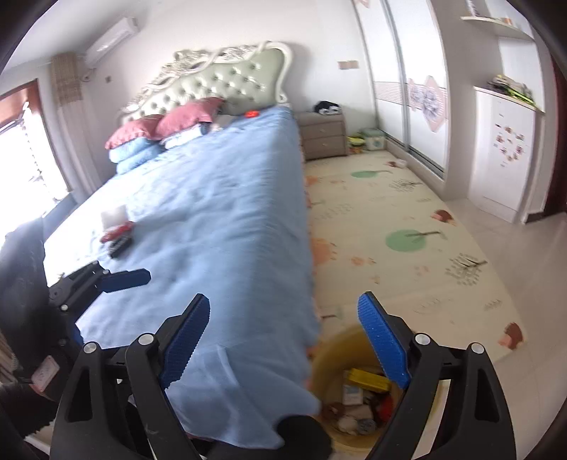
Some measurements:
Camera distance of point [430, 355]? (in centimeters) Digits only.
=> 5.8
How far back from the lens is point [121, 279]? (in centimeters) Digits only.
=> 16.3
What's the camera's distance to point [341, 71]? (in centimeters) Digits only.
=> 160.3
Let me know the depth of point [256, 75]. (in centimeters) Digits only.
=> 158.7
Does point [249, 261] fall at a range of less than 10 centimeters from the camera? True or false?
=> False
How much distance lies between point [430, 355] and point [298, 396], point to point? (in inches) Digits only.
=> 7.3
